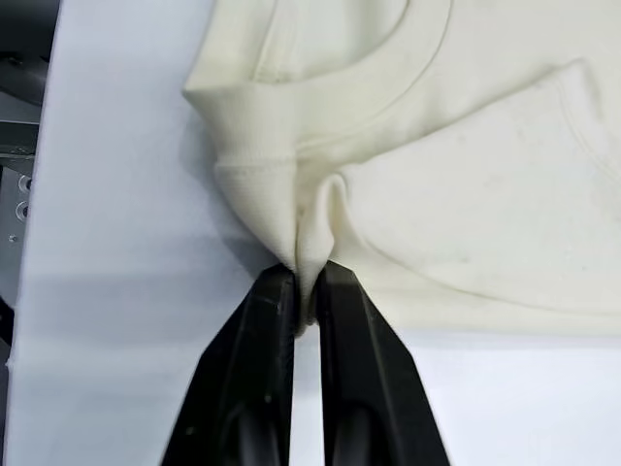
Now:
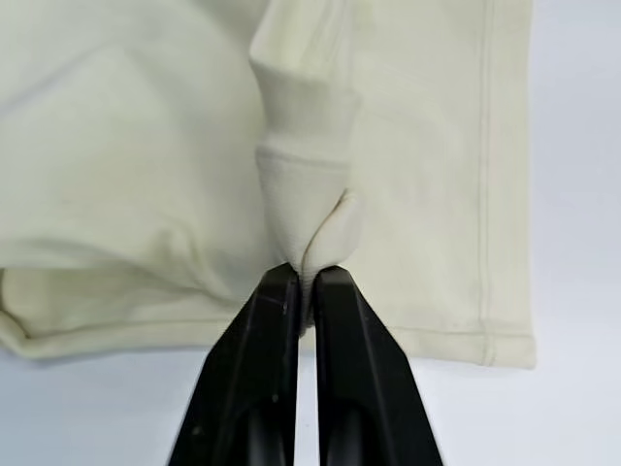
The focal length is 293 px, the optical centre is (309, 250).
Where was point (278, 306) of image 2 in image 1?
on the gripper
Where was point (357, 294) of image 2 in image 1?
on the gripper
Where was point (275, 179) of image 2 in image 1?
moved
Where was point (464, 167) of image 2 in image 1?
out of view
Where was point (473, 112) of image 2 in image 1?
out of view
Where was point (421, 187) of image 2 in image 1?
out of view
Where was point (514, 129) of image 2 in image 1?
out of view
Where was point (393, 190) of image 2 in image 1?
out of view
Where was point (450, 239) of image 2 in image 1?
out of view
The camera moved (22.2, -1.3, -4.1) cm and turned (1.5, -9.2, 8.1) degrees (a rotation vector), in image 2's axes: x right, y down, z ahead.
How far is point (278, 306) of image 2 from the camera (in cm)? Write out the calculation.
Same point in image 1: it moves with the camera, so can't triangulate
Depth by eye ≈ 7.0 cm
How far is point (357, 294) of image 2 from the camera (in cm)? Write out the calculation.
Same point in image 1: it moves with the camera, so can't triangulate
Depth by eye ≈ 7.3 cm
